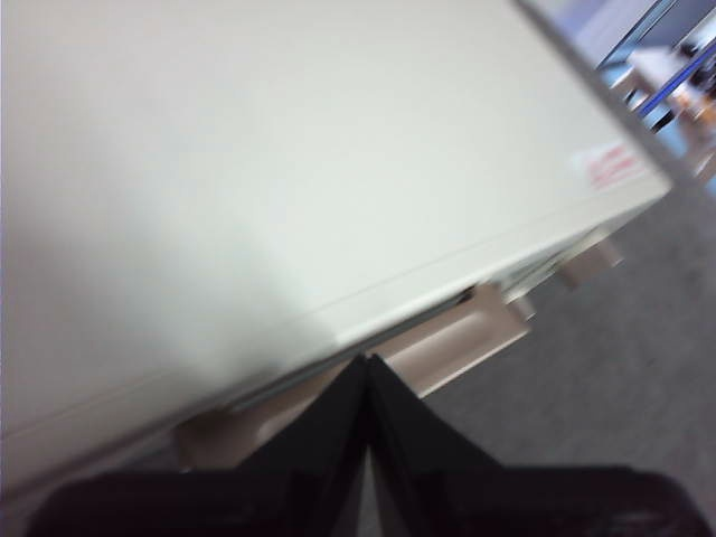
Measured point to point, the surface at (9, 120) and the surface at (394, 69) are 0.157 m apart.
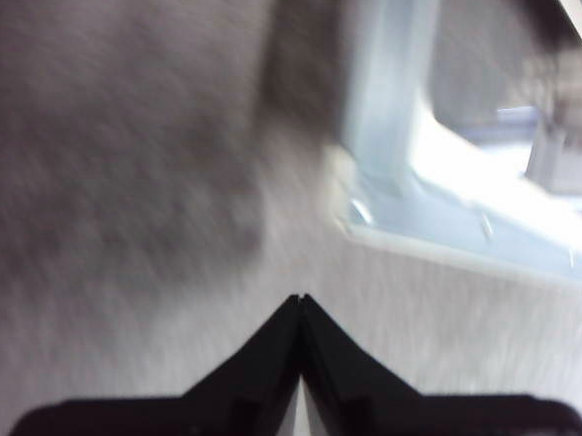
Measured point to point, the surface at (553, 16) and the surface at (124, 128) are 0.319 m apart.
